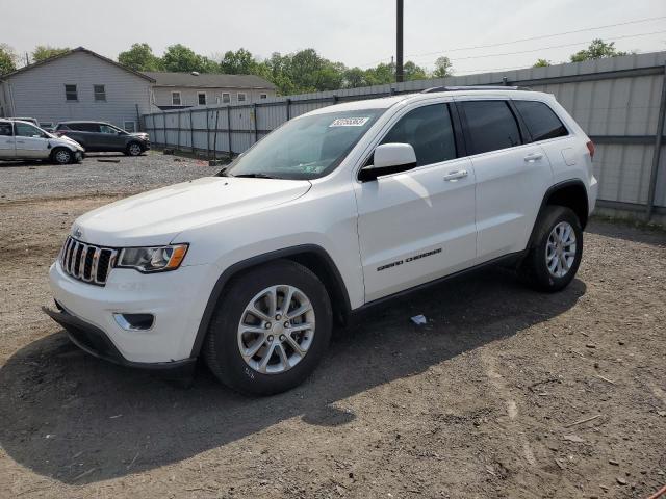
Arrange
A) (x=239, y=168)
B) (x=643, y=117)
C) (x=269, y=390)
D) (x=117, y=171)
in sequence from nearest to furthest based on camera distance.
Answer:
(x=269, y=390) < (x=239, y=168) < (x=643, y=117) < (x=117, y=171)

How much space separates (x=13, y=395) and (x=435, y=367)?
9.22 ft

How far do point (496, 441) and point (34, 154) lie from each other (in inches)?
886

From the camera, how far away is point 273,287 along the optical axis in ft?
10.6

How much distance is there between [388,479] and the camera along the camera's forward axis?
265cm

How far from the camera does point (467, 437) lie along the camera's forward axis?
298cm

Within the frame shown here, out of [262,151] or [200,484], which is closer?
[200,484]

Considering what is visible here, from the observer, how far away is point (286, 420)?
3166mm

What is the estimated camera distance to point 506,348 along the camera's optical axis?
4059 millimetres

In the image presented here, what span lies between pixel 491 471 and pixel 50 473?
2229mm

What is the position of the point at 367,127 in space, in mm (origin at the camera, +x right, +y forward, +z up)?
(250, 3895, 878)

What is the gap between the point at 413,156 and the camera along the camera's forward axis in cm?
367

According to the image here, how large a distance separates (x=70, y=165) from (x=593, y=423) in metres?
22.0

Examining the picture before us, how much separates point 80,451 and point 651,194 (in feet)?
27.1

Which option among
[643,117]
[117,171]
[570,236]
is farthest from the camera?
[117,171]

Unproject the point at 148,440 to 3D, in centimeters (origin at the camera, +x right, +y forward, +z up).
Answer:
(-103, 303, -107)

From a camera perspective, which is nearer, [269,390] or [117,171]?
[269,390]

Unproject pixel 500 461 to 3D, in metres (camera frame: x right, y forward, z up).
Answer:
(0.85, 2.77, -1.08)

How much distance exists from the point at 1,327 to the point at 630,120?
28.4 ft

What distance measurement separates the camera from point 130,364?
3.06 meters

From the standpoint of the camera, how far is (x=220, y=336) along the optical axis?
3.10 meters

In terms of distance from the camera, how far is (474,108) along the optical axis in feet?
14.8
